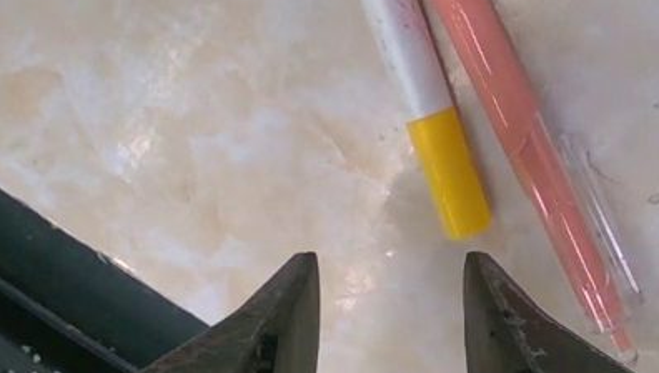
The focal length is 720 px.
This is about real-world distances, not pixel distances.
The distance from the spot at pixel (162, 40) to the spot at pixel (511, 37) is 9.2 centimetres.
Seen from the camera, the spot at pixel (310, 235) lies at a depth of 19.3 centimetres.
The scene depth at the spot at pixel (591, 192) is 16.6 centimetres.
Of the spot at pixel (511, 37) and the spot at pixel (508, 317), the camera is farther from the spot at pixel (511, 37).
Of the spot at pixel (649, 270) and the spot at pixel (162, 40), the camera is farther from the spot at pixel (162, 40).
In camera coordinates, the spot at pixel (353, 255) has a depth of 19.0 centimetres.
